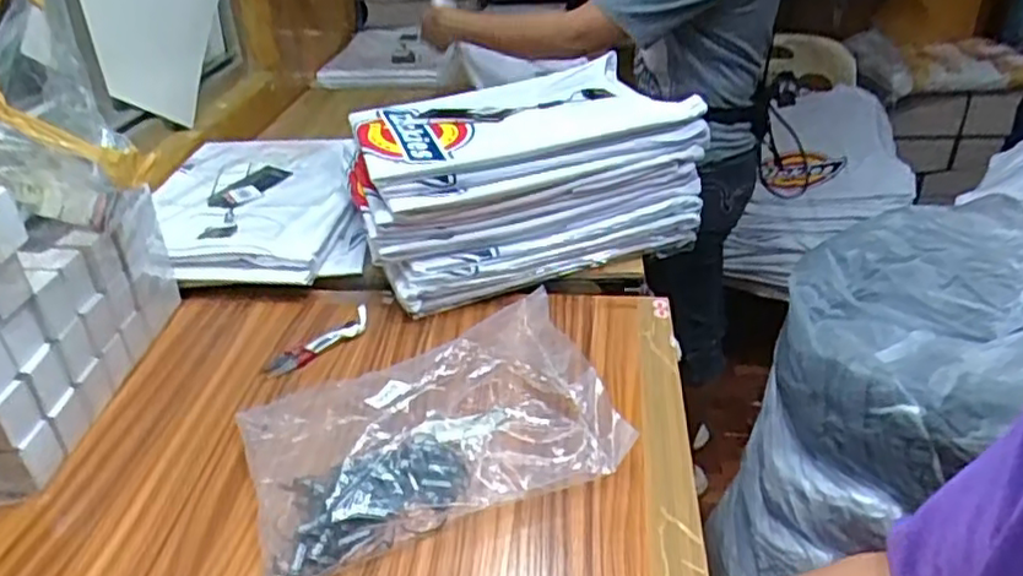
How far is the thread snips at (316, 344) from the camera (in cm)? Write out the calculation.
Endpoints: (269, 376), (367, 314)
Real size ~ 11.3 cm
Size in the image = sqrt((367 - 269)**2 + (376 - 314)**2) = 116 px
Focal length ~ 750 px
Depth = focal length * real size / size in the image = 750 * 11.3 / 116 = 73.1 cm
